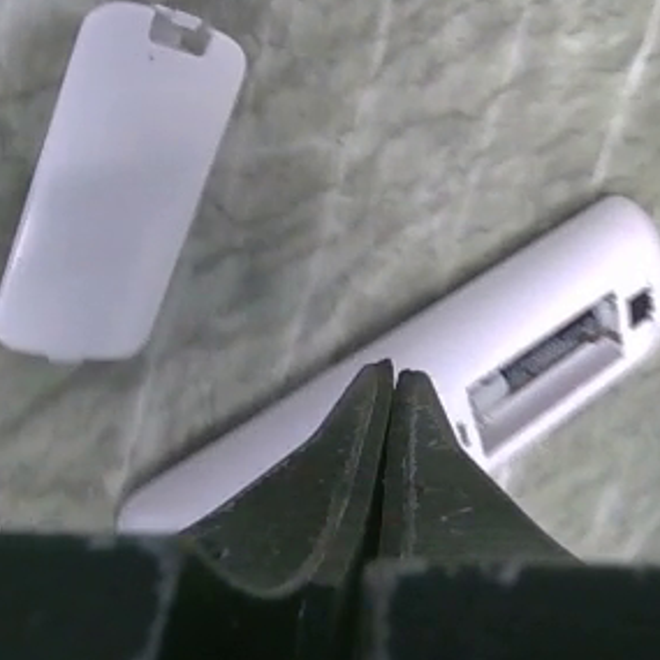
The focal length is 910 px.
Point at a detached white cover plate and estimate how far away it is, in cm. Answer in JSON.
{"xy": [151, 79], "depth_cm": 14.1}
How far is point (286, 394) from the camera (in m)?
0.19
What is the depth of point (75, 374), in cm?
16.1
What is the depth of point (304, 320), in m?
0.19
